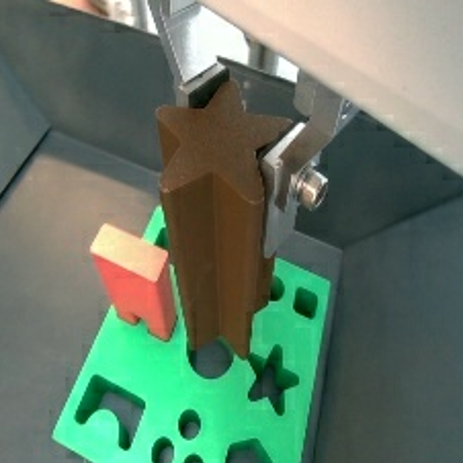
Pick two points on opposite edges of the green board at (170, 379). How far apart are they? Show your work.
Real size ≈ 23.6 cm
Edges: (84, 365), (310, 404)
Apparent size = √((310 − 84)² + (404 − 365)²) = 229 px
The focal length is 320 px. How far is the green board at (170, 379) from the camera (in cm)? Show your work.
Distance = focal length × real size ÷ apparent size = 320 × 23.6 ÷ 229 = 33.0 cm
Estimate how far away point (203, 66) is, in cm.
14.0
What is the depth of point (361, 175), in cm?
39.6
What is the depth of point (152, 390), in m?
0.325
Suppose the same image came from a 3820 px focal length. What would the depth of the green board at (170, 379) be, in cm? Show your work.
Distance = focal length × real size ÷ apparent size = 3820 × 23.6 ÷ 229 = 393.7 cm
